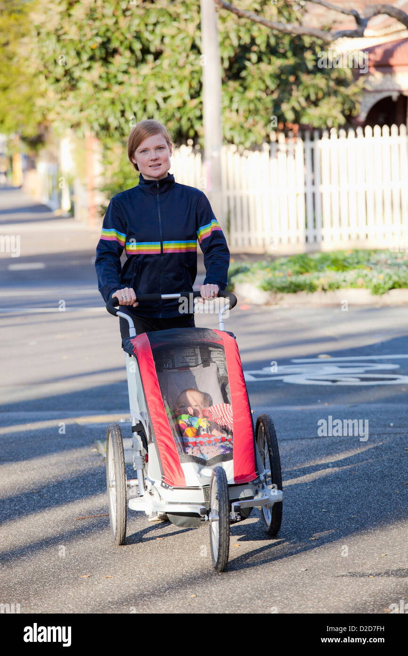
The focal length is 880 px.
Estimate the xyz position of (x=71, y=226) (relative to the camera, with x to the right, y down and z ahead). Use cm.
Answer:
(-421, -323, 2800)

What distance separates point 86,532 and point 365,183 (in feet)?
47.8

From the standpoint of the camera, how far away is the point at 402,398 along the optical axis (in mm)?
7281

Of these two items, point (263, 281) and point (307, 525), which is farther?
point (263, 281)

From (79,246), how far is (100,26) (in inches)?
206

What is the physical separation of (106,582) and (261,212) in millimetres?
14689

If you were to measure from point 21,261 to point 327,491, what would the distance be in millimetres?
13951

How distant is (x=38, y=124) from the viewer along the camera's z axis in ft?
132

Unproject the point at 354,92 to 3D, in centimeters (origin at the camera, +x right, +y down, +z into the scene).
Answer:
(322, -502, 1880)

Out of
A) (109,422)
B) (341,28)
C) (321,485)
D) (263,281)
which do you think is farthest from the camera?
(341,28)

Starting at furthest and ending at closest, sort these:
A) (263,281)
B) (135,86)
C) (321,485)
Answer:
(135,86), (263,281), (321,485)

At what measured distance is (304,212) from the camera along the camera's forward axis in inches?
711

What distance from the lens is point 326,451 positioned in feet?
19.0

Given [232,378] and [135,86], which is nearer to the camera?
[232,378]

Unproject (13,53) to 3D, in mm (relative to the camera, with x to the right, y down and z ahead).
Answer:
(-8301, -11984, 38406)

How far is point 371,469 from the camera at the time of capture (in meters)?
5.36

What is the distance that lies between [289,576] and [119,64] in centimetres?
1553

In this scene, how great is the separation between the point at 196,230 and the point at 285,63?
14.5m

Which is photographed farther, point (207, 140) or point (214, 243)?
point (207, 140)

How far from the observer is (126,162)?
2100 centimetres

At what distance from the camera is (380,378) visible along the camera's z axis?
7.99 m

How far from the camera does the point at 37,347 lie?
31.8 feet

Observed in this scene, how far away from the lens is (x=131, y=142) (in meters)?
4.36
